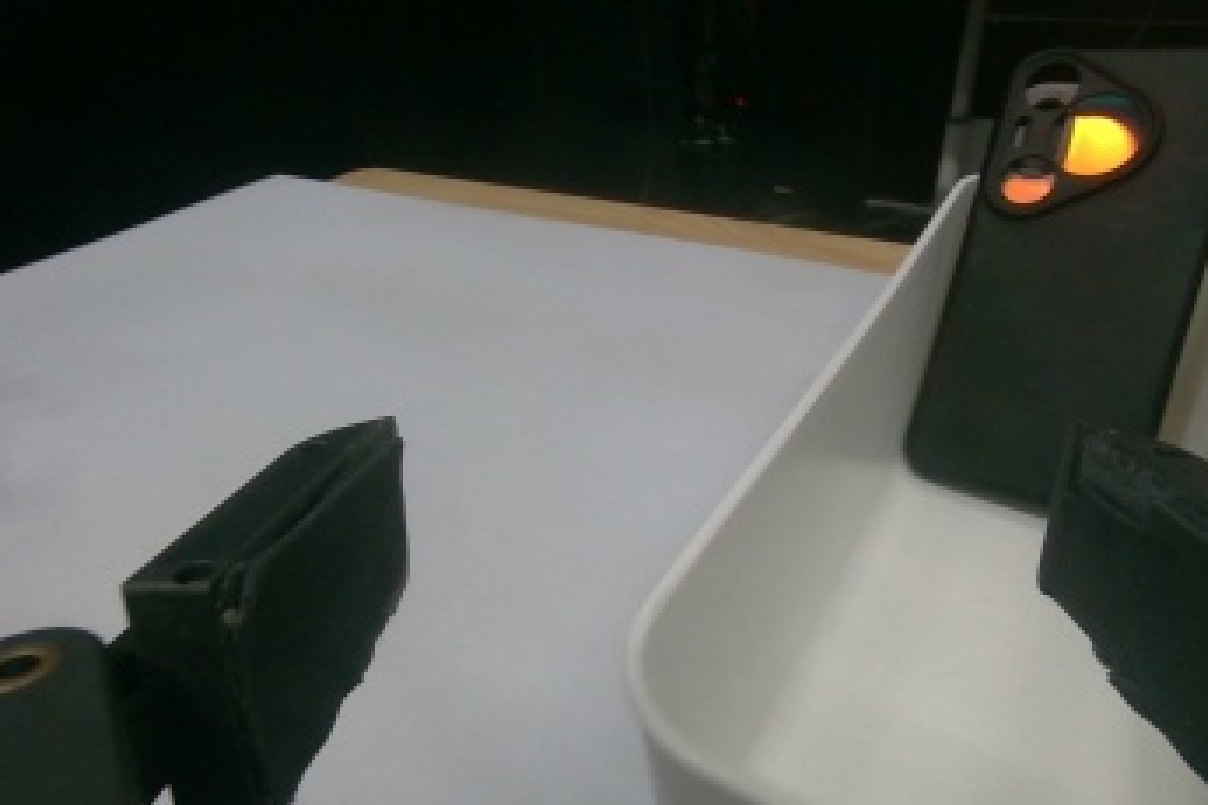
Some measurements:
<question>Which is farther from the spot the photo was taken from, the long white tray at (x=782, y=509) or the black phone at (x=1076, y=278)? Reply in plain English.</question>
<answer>Looking at the long white tray at (x=782, y=509) and the black phone at (x=1076, y=278), the one further back is the black phone.</answer>
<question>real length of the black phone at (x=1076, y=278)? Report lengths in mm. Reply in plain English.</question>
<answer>The actual length of the black phone at (x=1076, y=278) is close to 164 mm.</answer>
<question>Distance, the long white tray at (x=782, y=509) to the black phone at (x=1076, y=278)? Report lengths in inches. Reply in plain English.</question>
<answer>The long white tray at (x=782, y=509) and the black phone at (x=1076, y=278) sit about 6.5 in from each other.</answer>
